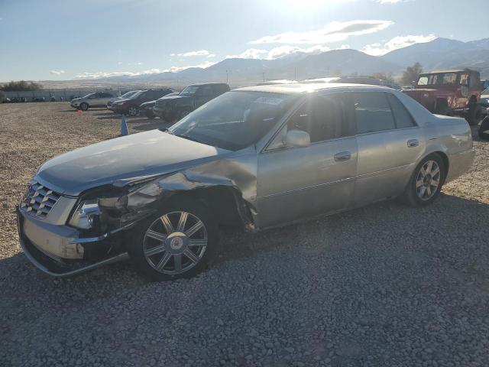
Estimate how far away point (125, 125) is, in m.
6.223
